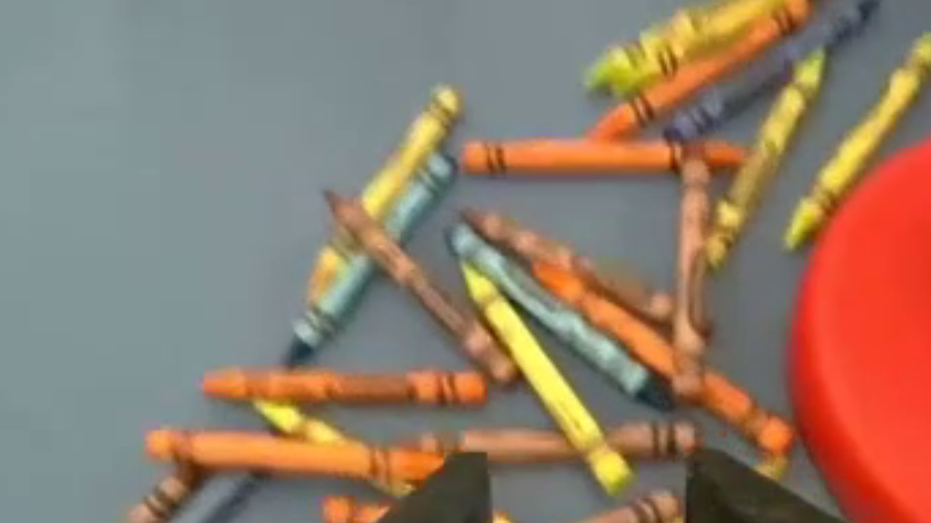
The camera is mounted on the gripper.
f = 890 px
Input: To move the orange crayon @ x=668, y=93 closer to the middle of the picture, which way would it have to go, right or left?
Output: Left.
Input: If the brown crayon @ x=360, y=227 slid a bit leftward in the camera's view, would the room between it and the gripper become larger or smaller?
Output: Larger.
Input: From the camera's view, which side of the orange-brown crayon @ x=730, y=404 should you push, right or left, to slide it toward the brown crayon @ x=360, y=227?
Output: Right.
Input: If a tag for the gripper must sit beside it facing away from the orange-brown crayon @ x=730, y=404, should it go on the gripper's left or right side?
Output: Left.
